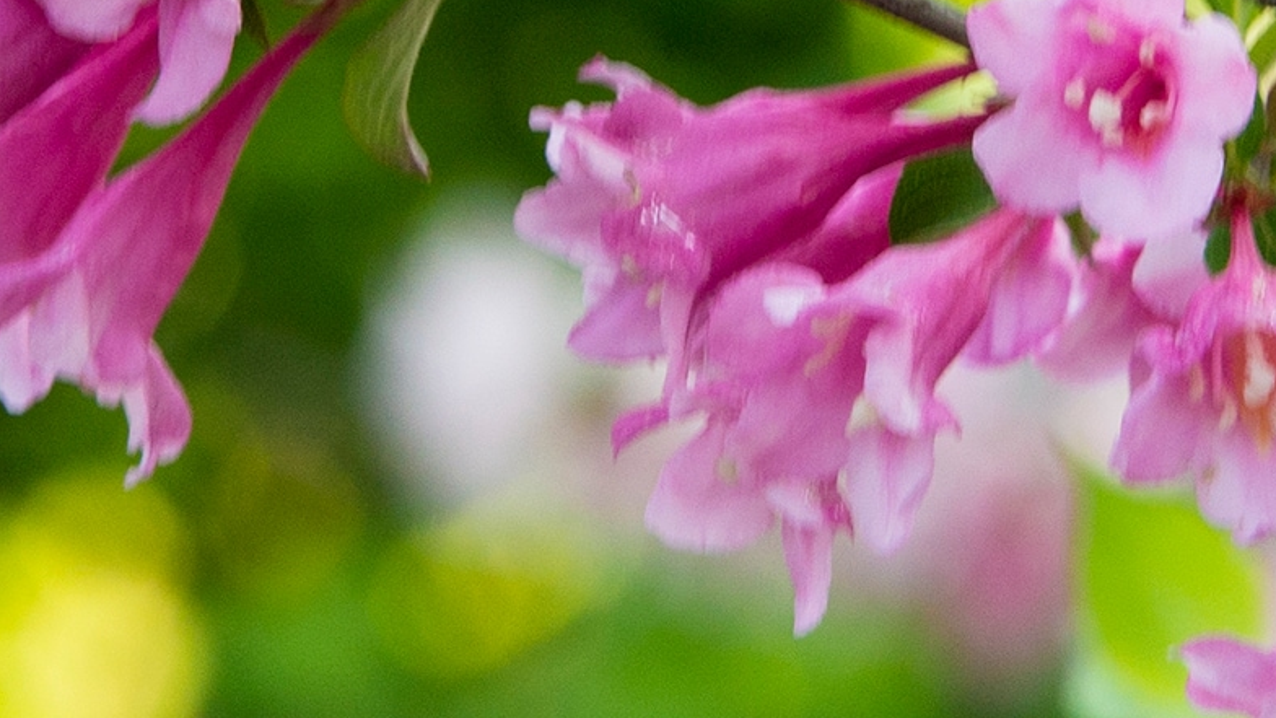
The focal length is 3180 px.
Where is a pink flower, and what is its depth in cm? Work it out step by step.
Pixel: (119, 275)
Endpoints: (21, 409), (314, 25)
Apparent span = sqrt((314 - 21)^2 + (409 - 25)^2) = 483 px
Physical span ≈ 4.9 cm
Depth = focal length * physical span / apparent span = 3180 * 4.9 / 483 = 32.3 cm
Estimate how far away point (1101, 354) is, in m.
0.330
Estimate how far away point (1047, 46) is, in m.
0.294
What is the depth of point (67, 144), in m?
0.310
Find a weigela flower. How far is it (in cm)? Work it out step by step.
Pixel: (708, 191)
Endpoints: (549, 249), (962, 74)
Apparent span = sqrt((962 - 549)^2 + (249 - 74)^2) = 449 px
Physical span ≈ 4.6 cm
Depth = focal length * physical span / apparent span = 3180 * 4.6 / 449 = 32.6 cm
